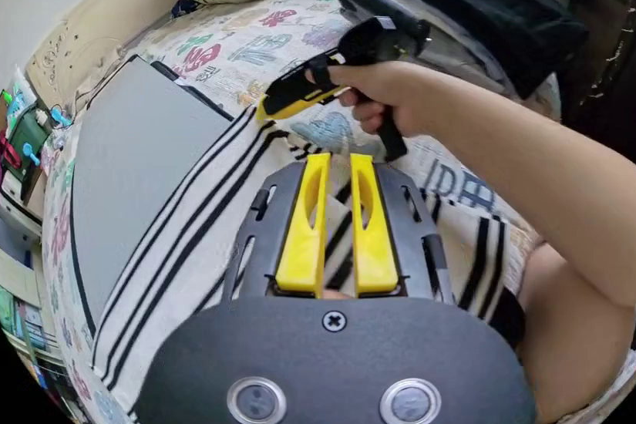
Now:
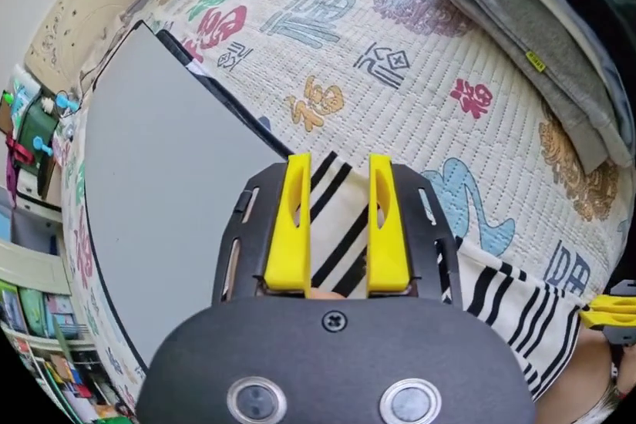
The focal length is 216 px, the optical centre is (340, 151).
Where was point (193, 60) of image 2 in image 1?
[179, 77]
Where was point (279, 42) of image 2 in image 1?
[238, 64]
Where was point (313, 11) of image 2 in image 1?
[263, 45]
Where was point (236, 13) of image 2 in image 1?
[213, 49]
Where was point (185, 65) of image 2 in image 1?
[172, 81]
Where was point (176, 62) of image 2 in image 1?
[165, 80]
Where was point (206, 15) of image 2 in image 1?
[191, 51]
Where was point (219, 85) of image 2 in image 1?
[195, 90]
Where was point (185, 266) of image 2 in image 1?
[148, 192]
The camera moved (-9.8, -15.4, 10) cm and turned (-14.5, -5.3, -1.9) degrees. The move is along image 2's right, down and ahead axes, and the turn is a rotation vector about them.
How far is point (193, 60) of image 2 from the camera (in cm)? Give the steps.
In image 1: (179, 77)
Lens distortion: too large to triangulate
Depth by eye ≈ 35.6 cm
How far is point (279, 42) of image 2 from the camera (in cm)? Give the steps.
In image 1: (238, 64)
Lens distortion: too large to triangulate
Depth by eye ≈ 32.4 cm
